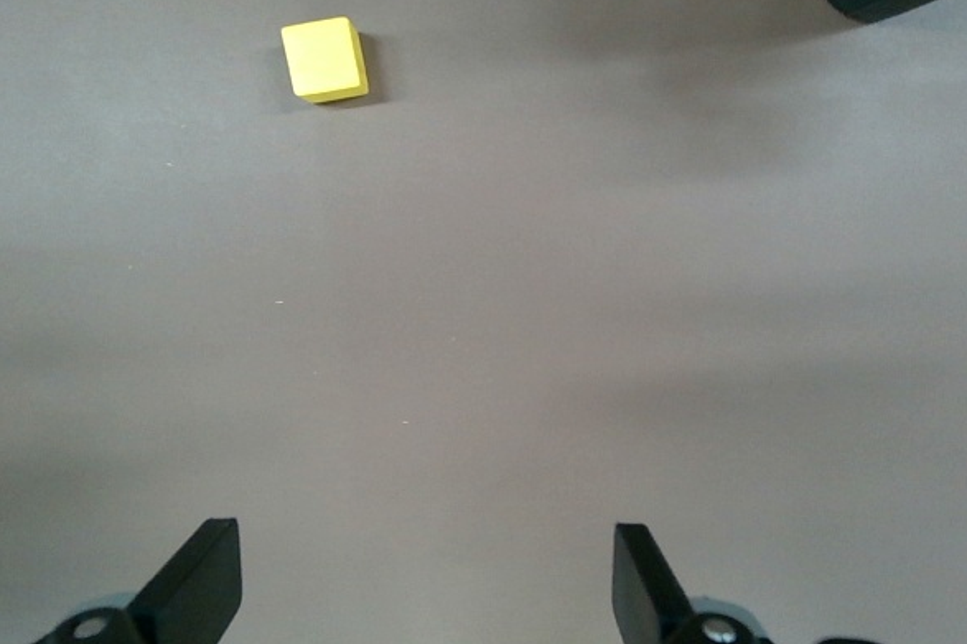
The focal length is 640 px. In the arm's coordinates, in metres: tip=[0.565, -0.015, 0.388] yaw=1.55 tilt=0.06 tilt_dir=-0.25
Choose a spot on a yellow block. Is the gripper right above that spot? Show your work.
Yellow block: at (323, 50)
Spot straight below the gripper: (463, 300)
Gap right in the image ~ -0.095 m
Gap up in the image ~ 0.193 m
Image right, in the arm's axes = (cos(yaw), sin(yaw)) = (cos(1.55), sin(1.55)) = (0.021, 1.000)
Image up, in the arm's axes = (-sin(yaw), cos(yaw)) = (-1.000, 0.021)
Move = gap right * image right + gap up * image up = -0.095 * (0.021, 1.000) + 0.193 * (-1.000, 0.021) = (-0.195, -0.091) m
Goal = tip + move = (0.565, -0.015) + (-0.195, -0.091) = (0.370, -0.106) m
Distance to move = sqrt((-0.195)**2 + (-0.091)**2) = 0.215 m
Lined up (within 0.02 m)? 0.215 >= 0.02, so no
